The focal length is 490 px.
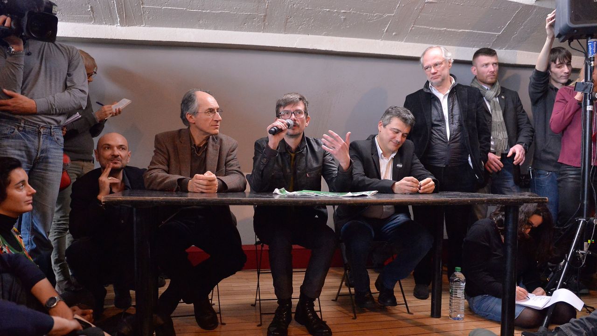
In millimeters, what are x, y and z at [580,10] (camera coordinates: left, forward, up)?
(-1762, 3047, 979)

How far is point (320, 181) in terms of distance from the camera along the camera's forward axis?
3.09 m

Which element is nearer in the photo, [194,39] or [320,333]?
[320,333]

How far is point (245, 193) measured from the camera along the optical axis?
243 cm

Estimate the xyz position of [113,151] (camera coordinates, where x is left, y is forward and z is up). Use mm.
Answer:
(1115, 2945, 100)

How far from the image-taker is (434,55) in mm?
3641

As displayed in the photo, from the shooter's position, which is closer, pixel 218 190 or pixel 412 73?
pixel 218 190

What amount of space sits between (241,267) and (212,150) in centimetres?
71

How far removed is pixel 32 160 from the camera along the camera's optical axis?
8.80ft

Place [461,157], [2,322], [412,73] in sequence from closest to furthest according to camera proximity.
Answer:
[2,322]
[461,157]
[412,73]

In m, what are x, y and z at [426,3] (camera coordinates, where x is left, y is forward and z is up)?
(-1.04, 3.97, 1.33)

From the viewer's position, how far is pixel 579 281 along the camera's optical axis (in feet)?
9.59

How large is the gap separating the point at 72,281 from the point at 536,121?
12.2 ft

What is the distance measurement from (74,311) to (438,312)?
201 centimetres

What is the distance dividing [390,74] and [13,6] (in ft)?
9.53

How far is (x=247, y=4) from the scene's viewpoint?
3729 millimetres

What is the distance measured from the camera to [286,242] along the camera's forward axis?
2.64 m

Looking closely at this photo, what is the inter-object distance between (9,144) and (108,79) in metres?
1.34

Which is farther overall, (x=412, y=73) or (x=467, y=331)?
(x=412, y=73)

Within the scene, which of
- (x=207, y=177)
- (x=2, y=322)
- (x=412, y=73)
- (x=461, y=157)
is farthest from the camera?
(x=412, y=73)

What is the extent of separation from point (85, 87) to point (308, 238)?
1638 mm

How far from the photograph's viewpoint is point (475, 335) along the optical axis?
216 centimetres

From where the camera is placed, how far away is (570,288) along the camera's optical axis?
305 centimetres
